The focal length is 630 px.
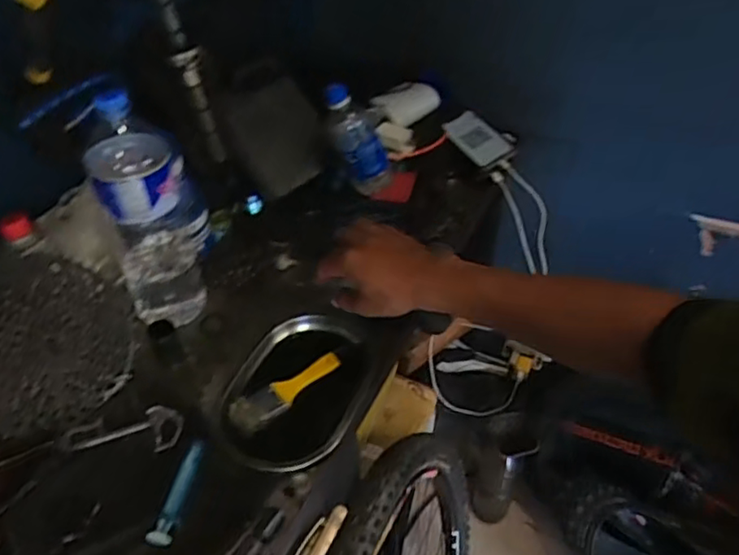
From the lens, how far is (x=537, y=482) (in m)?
1.471

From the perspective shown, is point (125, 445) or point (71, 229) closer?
point (125, 445)

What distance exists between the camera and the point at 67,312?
2.332 ft

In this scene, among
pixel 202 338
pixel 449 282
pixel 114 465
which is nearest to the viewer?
pixel 449 282

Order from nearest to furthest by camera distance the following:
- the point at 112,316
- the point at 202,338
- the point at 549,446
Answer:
the point at 112,316 < the point at 202,338 < the point at 549,446

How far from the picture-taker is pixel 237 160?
0.933 m

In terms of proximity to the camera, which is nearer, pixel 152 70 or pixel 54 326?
pixel 54 326

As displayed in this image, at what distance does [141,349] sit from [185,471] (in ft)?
0.569

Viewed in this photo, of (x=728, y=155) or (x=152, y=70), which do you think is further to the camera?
(x=728, y=155)

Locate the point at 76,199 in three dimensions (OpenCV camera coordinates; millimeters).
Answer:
(-375, -99, 814)

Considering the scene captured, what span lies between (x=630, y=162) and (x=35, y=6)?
2.658 ft

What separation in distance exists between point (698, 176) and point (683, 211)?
68mm

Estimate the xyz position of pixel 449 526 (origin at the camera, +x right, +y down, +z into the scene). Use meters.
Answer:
(0.161, 0.496, 1.249)

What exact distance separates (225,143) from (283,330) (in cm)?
30.5

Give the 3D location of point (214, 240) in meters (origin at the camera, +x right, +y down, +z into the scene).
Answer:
(-0.233, -0.056, 0.949)

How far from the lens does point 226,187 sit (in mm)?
964

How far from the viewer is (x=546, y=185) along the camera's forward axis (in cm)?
102.6

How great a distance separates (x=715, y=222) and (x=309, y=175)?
2.268 ft

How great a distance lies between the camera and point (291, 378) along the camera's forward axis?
75.1 centimetres

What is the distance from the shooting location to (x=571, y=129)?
1100mm

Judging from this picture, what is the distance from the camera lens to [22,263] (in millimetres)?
691

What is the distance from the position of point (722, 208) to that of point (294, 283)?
28.52 inches

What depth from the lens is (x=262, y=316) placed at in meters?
0.890
